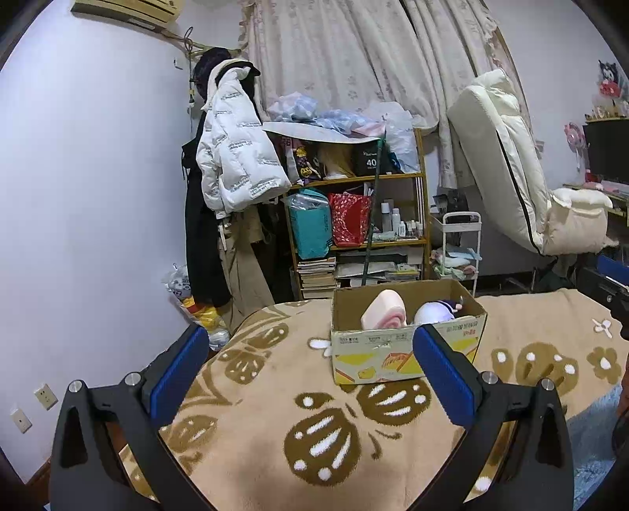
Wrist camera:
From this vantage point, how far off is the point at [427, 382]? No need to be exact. Around 319 mm
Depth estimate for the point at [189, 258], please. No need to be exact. Around 1045 mm
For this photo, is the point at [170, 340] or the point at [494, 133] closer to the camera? The point at [494, 133]
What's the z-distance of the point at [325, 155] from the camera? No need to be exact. Around 1135 mm
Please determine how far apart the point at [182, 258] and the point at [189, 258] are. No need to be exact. Around 189 mm
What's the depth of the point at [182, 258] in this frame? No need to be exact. Around 1189 mm
